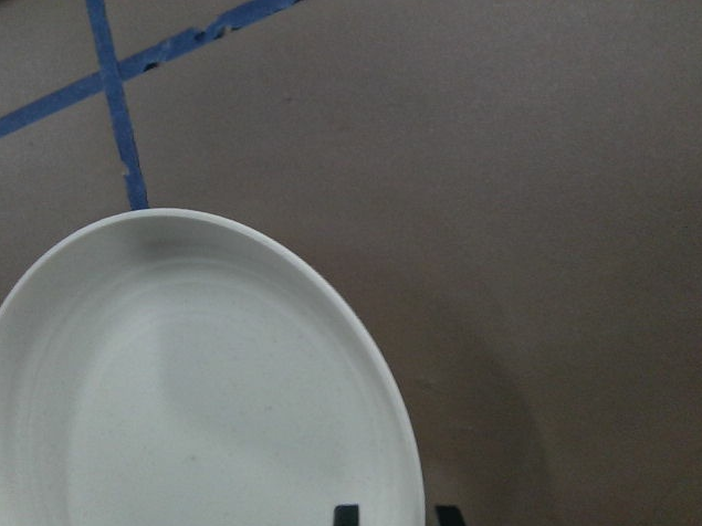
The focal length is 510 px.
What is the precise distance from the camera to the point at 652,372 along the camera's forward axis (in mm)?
167

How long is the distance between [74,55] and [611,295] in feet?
0.813

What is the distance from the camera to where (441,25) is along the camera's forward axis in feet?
0.615

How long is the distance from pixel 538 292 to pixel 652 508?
7.9cm

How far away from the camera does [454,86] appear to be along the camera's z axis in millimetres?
186

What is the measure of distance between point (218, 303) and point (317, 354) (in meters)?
0.047

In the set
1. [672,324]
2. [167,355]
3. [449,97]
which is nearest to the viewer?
[672,324]

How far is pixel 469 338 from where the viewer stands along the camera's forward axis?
183mm

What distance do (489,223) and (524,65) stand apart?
57 mm

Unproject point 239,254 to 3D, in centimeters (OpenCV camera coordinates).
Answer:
(-4.3, -0.3, 19.5)

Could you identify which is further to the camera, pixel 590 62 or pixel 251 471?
pixel 251 471

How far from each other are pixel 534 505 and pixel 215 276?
14.5 centimetres

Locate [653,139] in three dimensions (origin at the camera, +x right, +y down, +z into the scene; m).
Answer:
(0.100, -0.041, 0.167)

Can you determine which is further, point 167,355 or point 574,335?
point 167,355

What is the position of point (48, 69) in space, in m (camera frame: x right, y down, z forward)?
(-0.142, -0.091, 0.239)

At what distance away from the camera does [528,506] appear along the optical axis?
177mm

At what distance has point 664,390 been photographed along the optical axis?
16.6 centimetres

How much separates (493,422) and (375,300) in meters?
0.060

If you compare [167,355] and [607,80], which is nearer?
[607,80]

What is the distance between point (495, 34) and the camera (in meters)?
0.182

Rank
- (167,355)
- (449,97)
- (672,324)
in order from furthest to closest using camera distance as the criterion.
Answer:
(167,355) → (449,97) → (672,324)

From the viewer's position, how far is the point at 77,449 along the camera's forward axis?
226 mm

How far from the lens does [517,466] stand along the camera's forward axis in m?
0.178
